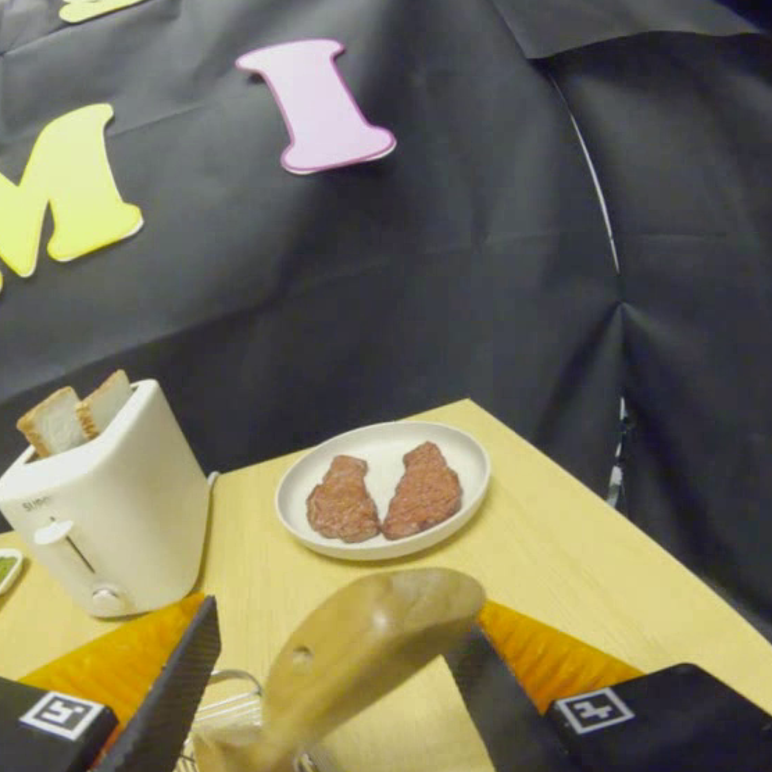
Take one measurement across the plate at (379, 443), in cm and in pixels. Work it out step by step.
Real span ≈ 19.3 cm
Edges: (279, 517), (489, 465)
Span in pixels = √((489 − 279)² + (517 − 465)²) = 216 px
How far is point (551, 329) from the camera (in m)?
0.660
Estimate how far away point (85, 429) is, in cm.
32.6
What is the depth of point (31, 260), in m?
0.517
